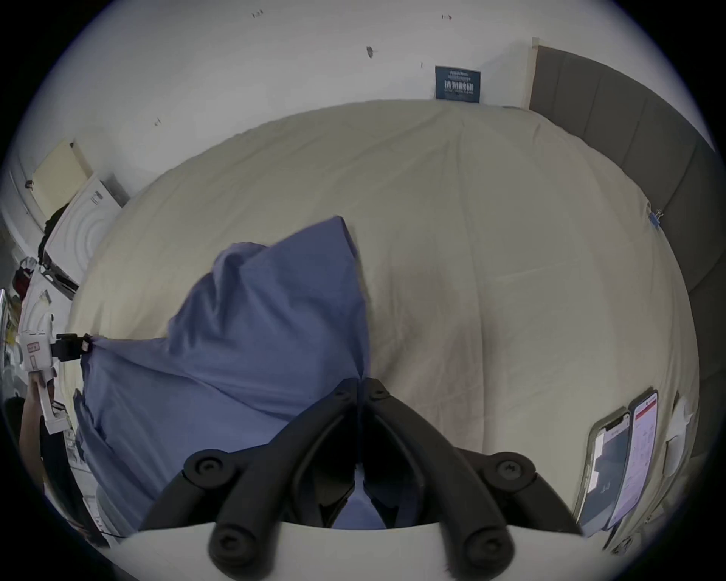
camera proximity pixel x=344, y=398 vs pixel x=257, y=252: pixel x=344, y=398
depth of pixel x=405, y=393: 13.5 cm
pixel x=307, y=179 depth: 26.7 cm
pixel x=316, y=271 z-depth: 18.3 cm
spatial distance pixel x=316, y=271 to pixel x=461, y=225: 14.6 cm
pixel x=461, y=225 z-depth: 19.3 cm
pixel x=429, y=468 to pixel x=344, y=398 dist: 4.9 cm
